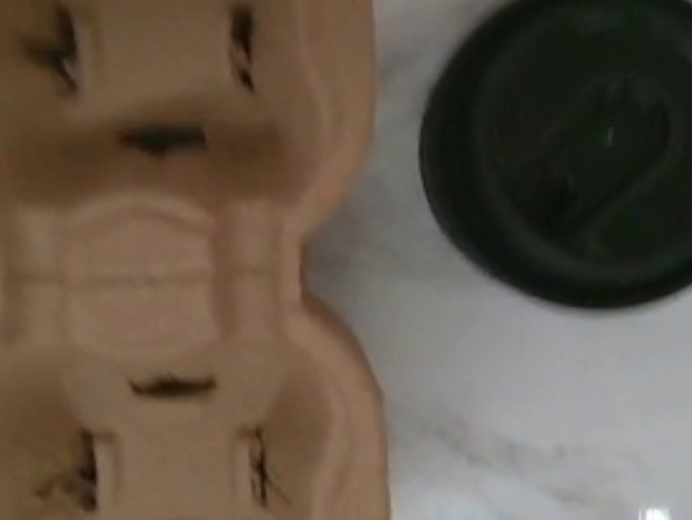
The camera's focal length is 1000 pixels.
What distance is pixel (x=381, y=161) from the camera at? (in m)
Looks like 0.296 m.
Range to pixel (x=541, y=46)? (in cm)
About 25.1 cm from the camera.
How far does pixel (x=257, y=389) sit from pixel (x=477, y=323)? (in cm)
7.5 cm
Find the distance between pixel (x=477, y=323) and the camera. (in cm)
Its depth is about 29.9 cm.
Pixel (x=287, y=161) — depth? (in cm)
Roughly 23.0 cm.
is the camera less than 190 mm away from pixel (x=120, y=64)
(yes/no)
No
